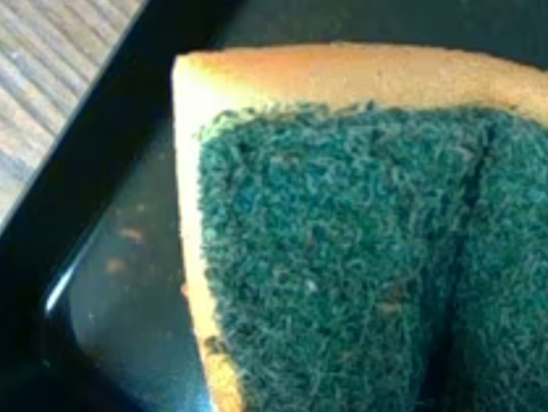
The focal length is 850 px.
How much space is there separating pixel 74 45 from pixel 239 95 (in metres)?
0.224

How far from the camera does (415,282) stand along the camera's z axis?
70 mm

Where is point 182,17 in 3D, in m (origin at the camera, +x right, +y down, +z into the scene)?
(-0.024, -0.051, 0.248)

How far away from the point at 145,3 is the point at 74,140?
42 mm

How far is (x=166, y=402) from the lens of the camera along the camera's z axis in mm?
275

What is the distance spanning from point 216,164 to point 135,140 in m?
0.204

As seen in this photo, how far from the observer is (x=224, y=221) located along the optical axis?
0.226 ft

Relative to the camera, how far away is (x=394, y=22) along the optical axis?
0.255 m

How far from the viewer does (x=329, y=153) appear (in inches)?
2.70

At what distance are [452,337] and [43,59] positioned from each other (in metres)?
0.236

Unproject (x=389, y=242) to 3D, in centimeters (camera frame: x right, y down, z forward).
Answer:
(0.9, 0.3, 6.9)

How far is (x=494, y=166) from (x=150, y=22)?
0.182 metres

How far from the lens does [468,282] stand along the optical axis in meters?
0.071

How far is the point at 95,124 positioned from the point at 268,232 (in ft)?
0.609

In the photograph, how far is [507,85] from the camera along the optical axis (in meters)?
0.070

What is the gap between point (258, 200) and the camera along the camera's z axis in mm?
69

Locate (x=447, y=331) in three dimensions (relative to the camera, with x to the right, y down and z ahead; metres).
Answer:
(0.015, 0.011, 0.073)

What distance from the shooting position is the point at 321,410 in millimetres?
69
